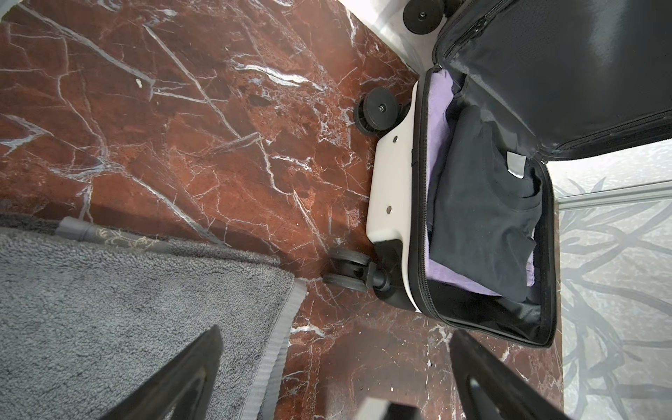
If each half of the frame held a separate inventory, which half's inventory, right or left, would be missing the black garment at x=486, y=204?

left

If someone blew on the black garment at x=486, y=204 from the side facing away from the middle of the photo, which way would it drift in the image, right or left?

left

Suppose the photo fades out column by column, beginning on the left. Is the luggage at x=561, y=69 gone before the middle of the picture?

no

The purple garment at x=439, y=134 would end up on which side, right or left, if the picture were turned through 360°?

right

